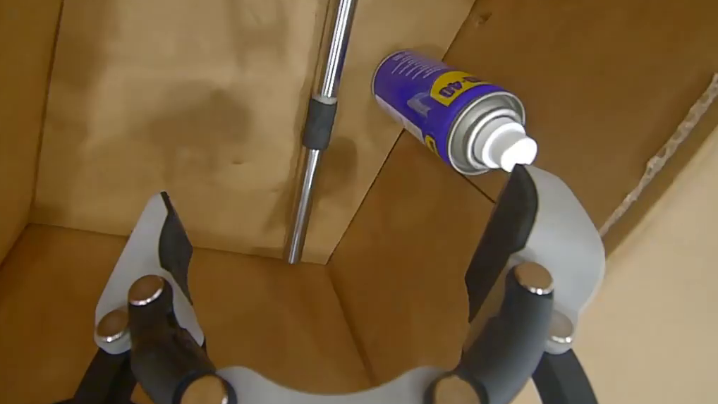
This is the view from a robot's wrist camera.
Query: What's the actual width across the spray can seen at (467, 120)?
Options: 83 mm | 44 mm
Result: 44 mm
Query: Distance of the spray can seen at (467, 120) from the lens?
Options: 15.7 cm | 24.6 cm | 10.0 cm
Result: 15.7 cm
